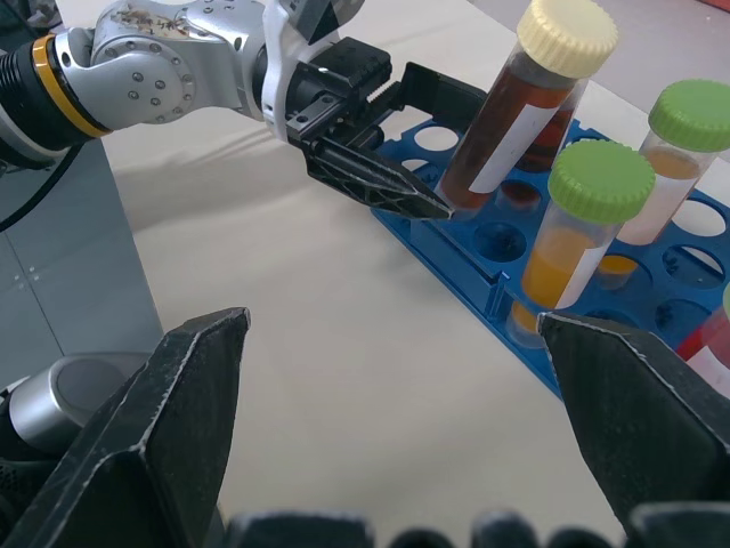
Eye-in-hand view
Prompt: Planning a pinch grasp on the green cap seen at (601, 182): how wide is it (cm)? No need to be exact. Spell it out.
Response: Three centimetres.

Prompt: Distance, the cream cap seen at (568, 37) to the blue rack seen at (477, 256) (cm)? No need to be exact. Spell it out.
Response: Ten centimetres.

Prompt: distance camera the green cap seen at (601, 182)
Answer in cm. No need to be exact. Spell it out.
Response: Sixteen centimetres.

